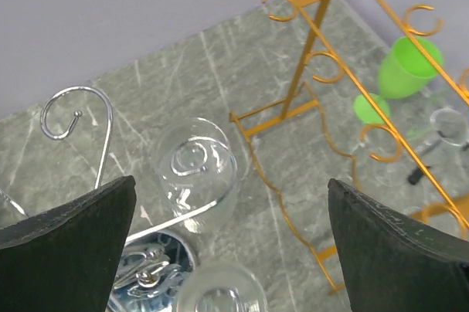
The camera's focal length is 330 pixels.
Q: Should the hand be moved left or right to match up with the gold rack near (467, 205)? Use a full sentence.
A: Compared with the jaws, the gold rack near (467, 205) is off to the right.
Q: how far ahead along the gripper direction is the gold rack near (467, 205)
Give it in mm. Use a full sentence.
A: The fingertips would come level with the gold rack near (467, 205) after a forward move of 44 millimeters.
